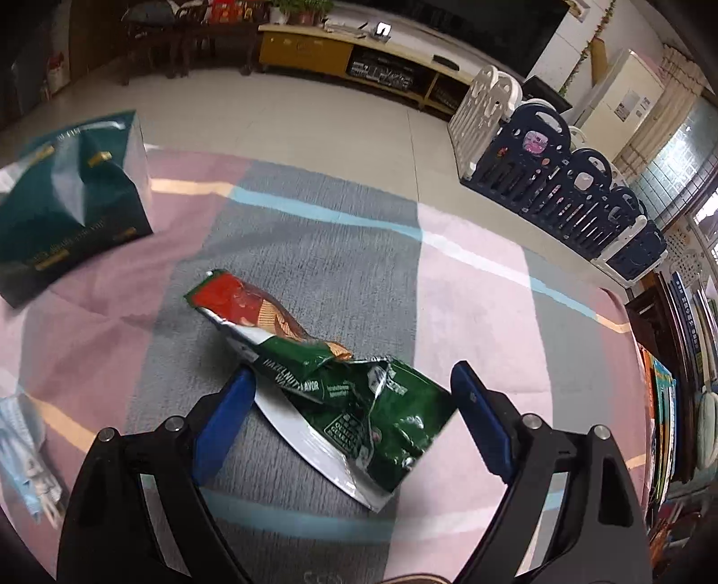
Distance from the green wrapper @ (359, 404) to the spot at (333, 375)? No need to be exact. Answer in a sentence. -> It comes to 0.02m.
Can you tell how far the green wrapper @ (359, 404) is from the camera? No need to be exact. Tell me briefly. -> 0.12m from the camera.
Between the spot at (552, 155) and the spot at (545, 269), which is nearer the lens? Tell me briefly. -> the spot at (545, 269)
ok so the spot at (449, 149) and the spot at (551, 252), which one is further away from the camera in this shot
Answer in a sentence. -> The more distant is the spot at (449, 149).
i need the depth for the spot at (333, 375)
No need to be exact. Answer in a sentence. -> The spot at (333, 375) sits about 0.12m away.
